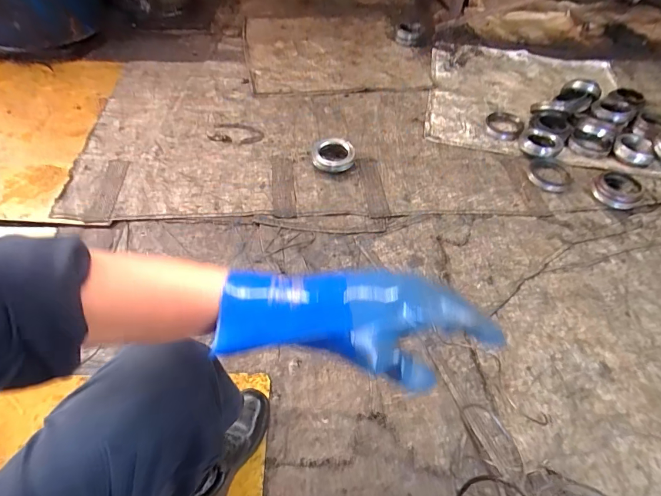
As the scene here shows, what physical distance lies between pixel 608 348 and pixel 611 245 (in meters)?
0.372

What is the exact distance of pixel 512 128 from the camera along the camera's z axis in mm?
1479

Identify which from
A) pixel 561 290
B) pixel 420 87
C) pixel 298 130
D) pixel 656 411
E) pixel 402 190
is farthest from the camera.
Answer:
pixel 420 87

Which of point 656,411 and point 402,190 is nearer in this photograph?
point 656,411

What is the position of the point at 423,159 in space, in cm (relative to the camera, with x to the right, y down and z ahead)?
(34.0, -32.3, 135.4)

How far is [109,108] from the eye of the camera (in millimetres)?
1484

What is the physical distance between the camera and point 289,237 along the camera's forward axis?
1.119 metres

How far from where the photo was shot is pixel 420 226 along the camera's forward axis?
45.38 inches

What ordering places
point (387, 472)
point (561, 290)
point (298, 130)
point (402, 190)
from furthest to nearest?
1. point (298, 130)
2. point (402, 190)
3. point (561, 290)
4. point (387, 472)

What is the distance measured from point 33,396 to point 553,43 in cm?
276.0

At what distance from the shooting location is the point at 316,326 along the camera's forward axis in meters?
0.302

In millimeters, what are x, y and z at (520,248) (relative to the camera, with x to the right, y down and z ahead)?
(587, 1, 1149)

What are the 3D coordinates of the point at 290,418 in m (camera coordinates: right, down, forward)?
(-0.087, 0.375, 0.815)

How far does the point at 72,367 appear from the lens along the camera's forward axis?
30.5 cm

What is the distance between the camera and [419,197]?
1244mm

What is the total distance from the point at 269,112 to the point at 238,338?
4.339ft

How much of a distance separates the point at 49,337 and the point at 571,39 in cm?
270.6

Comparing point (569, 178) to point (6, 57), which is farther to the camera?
point (6, 57)

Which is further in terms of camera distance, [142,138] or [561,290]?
[142,138]

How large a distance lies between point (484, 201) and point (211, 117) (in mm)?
1066

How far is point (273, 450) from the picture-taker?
0.771 meters

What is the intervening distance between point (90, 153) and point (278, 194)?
69.1 cm

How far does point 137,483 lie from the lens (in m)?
0.364
